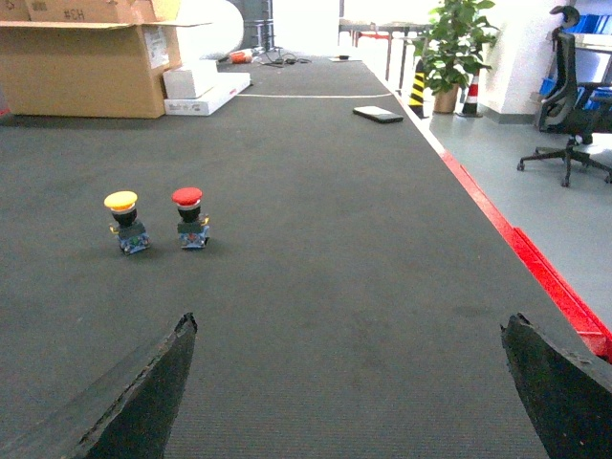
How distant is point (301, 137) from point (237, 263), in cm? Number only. 57.8
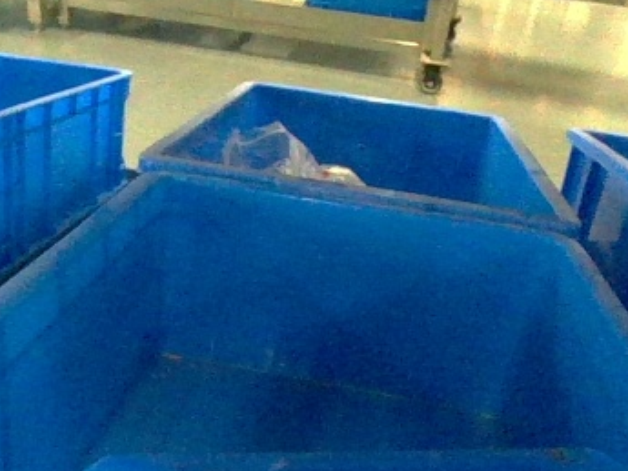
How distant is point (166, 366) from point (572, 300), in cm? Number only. 31.1
